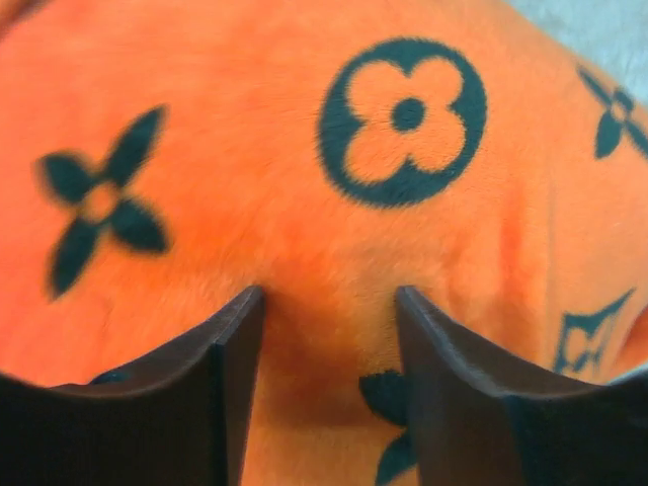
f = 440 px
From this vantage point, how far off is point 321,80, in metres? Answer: Maybe 0.149 m.
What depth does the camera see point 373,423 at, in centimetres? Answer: It's 14.6 cm away.
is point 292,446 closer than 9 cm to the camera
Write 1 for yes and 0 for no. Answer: 0
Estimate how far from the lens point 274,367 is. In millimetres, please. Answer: The camera is 146 mm from point 274,367.
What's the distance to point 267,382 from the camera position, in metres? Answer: Its depth is about 0.147 m.
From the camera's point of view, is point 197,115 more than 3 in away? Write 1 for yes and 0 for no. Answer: 1
